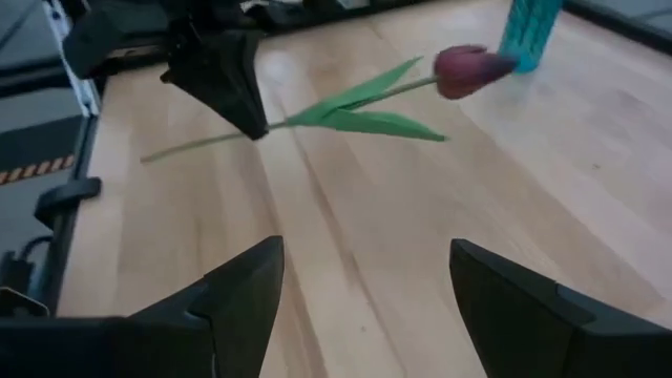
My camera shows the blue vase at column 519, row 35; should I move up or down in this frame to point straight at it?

up

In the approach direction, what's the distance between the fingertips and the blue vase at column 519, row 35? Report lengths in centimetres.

35.9 cm

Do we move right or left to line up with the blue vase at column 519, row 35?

right

